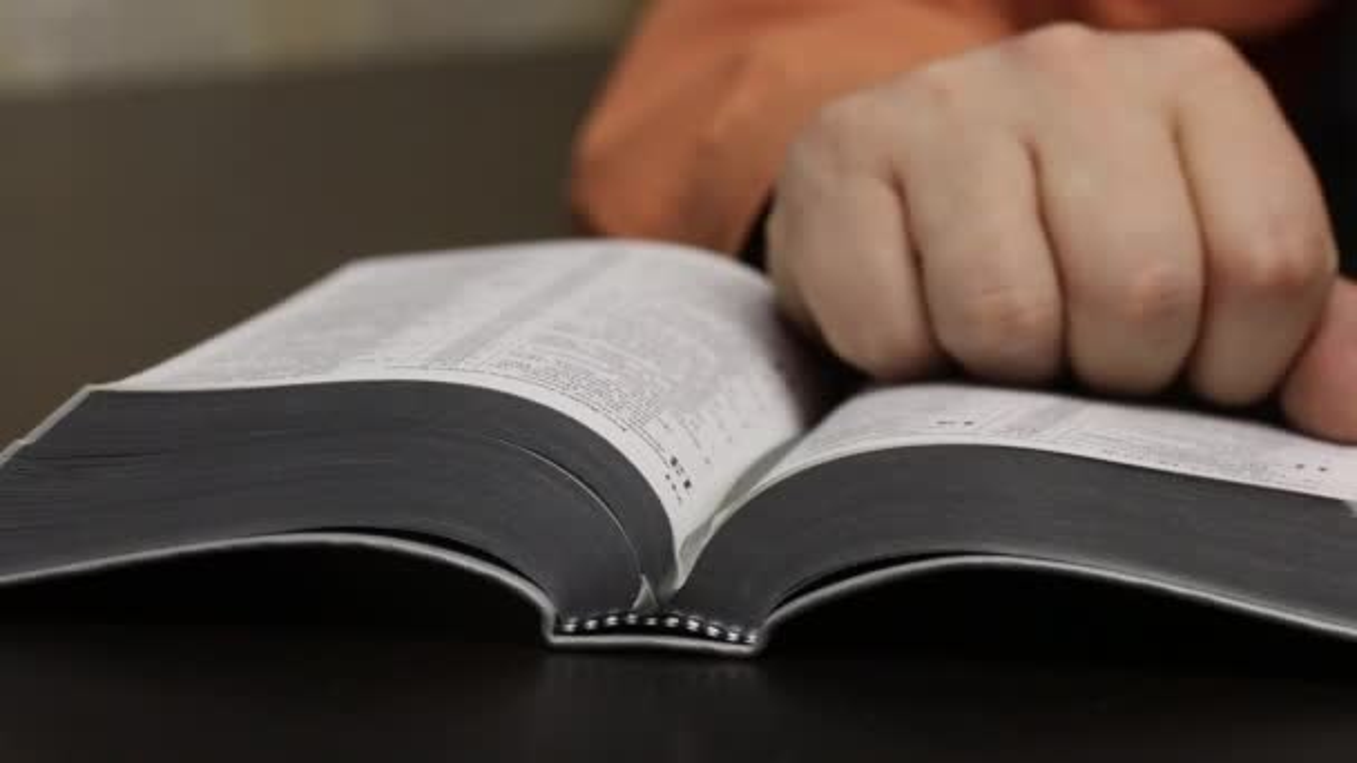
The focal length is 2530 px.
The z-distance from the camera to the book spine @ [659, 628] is 40.3 centimeters.
